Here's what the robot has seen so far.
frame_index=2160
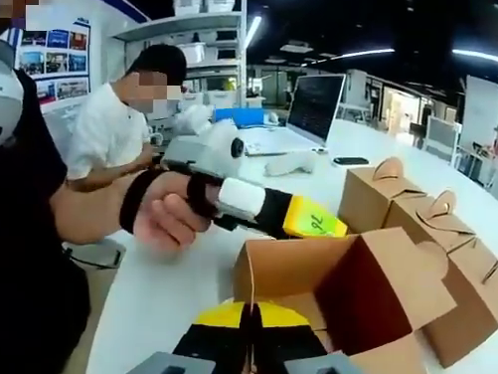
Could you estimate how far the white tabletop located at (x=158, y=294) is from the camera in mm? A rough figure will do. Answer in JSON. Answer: {"value_mm": 189}
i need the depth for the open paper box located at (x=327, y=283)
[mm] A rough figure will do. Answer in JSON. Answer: {"value_mm": 169}
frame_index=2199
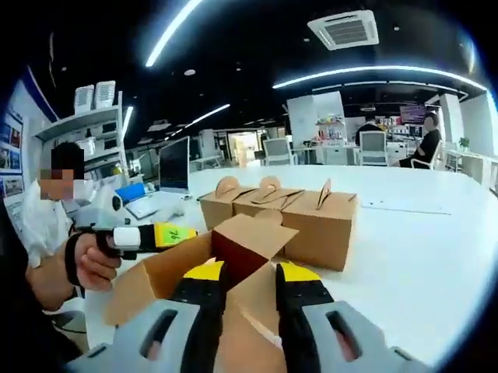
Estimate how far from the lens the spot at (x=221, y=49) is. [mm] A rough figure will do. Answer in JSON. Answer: {"value_mm": 1937}
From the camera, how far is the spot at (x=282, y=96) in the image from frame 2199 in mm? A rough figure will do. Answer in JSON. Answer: {"value_mm": 4450}
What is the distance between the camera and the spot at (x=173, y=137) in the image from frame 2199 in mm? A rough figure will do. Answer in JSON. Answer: {"value_mm": 5125}
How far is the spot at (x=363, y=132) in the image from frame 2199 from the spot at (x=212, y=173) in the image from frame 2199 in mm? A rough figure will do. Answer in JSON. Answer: {"value_mm": 2107}
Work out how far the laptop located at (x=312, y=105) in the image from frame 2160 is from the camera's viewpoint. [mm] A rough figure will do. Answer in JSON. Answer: {"value_mm": 690}
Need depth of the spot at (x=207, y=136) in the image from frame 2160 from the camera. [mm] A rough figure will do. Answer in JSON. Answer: {"value_mm": 196}
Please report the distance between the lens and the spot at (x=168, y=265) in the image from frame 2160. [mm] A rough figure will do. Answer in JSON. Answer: {"value_mm": 228}
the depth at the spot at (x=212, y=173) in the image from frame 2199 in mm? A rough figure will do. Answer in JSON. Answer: {"value_mm": 1271}
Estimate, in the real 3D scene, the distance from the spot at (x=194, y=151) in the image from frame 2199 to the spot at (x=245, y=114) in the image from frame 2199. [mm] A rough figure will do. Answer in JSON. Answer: {"value_mm": 2003}
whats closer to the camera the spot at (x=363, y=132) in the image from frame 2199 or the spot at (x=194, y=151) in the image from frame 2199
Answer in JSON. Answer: {"value": "spot at (x=363, y=132) in the image from frame 2199"}
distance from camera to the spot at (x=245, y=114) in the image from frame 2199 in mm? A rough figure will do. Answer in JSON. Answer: {"value_mm": 4852}
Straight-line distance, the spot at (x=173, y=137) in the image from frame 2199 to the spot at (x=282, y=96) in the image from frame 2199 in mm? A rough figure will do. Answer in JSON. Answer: {"value_mm": 3919}
